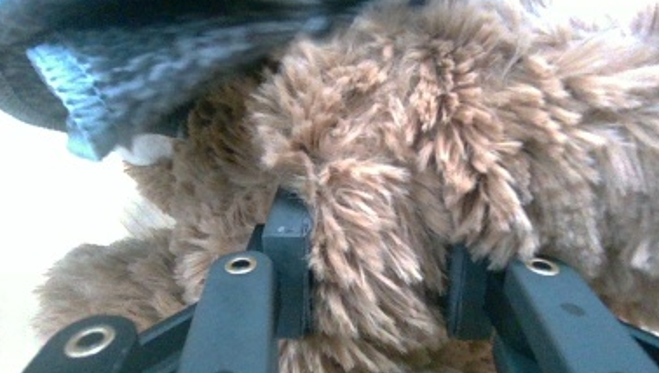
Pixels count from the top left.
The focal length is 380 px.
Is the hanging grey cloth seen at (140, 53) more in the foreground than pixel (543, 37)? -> No
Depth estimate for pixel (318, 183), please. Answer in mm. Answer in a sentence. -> The distance from the camera to pixel (318, 183) is 80 millimetres.
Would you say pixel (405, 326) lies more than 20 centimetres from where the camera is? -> No
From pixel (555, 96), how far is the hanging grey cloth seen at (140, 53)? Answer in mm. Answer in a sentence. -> Measured in 3D, the distance from pixel (555, 96) to the hanging grey cloth seen at (140, 53) is 96 millimetres.
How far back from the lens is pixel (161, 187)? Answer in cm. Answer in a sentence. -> The range from the camera to pixel (161, 187) is 11.6 centimetres.
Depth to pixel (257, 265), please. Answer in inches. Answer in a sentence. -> The camera sees pixel (257, 265) at a depth of 2.8 inches.
